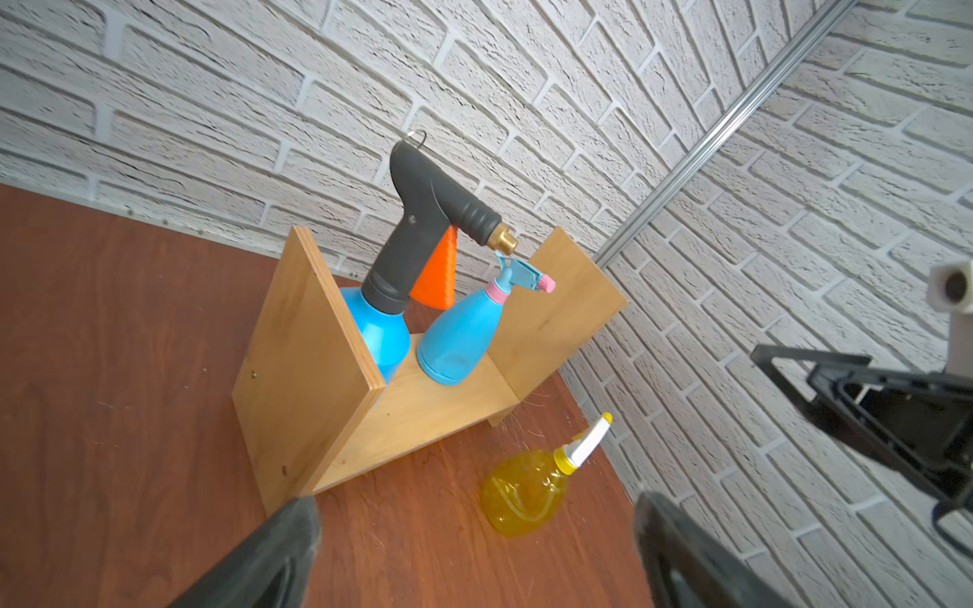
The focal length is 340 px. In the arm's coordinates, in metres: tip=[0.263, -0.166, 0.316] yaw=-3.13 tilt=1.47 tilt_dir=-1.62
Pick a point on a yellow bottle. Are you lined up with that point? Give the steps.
Yellow bottle: pixel (525, 488)
Going straight down, the gripper lands: below the image
Gap right in the image ≈ 0.233 m
Gap up in the image ≈ 0.201 m
Image right, in the arm's axes = (cos(yaw), sin(yaw)) = (cos(-3.13), sin(-3.13)) = (-1.000, -0.012)
Image up, in the arm's axes = (-sin(yaw), cos(yaw)) = (0.012, -1.000)
Move = gap right × image right + gap up × image up = 0.233 × (-1.000, -0.012) + 0.201 × (0.012, -1.000) = (-0.231, -0.204) m
Goal = tip + move = (0.263, -0.166) + (-0.231, -0.204) = (0.032, -0.370) m
Length of the move = √((-0.231)² + (-0.204)²) = 0.308 m
Lined up (within 0.02 m)? 0.308 ≥ 0.02, so no
